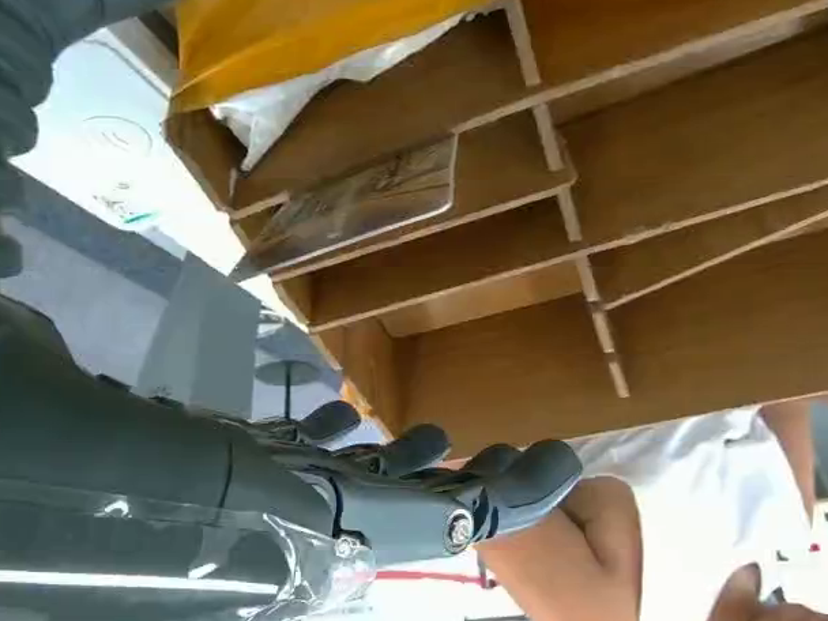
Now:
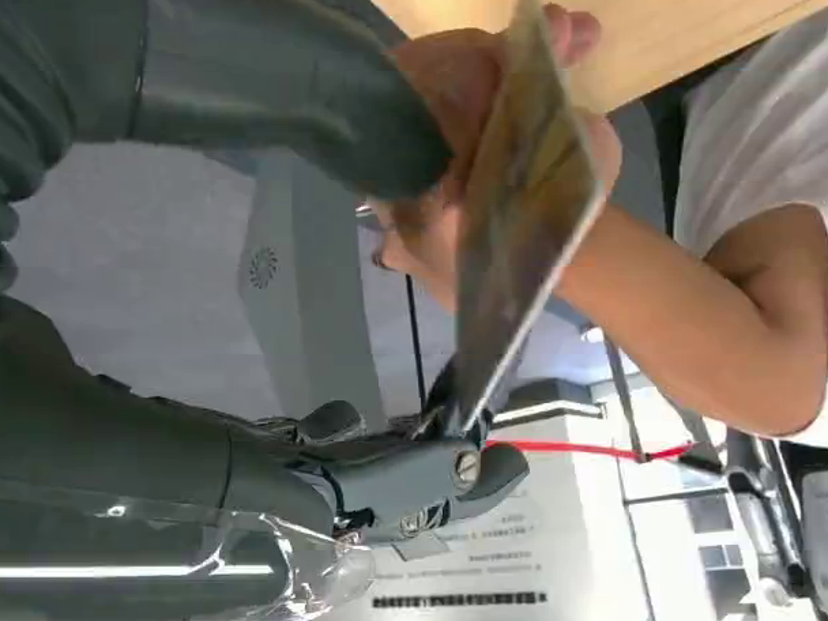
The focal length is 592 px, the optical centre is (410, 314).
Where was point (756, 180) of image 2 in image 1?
[592, 449]
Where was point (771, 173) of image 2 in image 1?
[603, 447]
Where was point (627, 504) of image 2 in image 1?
out of view
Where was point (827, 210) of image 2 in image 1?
[636, 488]
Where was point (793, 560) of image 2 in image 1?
out of view
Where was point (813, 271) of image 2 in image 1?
[626, 533]
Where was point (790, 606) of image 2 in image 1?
out of view
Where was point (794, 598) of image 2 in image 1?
out of view
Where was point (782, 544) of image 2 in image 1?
out of view
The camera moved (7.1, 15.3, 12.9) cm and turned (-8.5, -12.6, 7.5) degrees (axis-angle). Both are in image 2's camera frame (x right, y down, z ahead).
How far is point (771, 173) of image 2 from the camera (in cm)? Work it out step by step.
Same point in image 1: (603, 447)
Lens distortion: small
With the camera's turn undone = (603, 447) rotated by (8.5, 12.6, -7.5) degrees = (767, 329)
Parallax in y = 329 - 173 = 156 px
Pixels from centre = 329 - 314 = 15 px
Depth = (focal length * move down - pixels from centre * move ahead) / parallax = (592 * 15.3 - 15 * 12.9) / 156 = (9057.6 - 193.5) / 156 = 8864.1 / 156 = 56.8 cm
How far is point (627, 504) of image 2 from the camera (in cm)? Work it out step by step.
Same point in image 1: out of view, so can't triangulate
Estimated depth ~ 426.1 cm
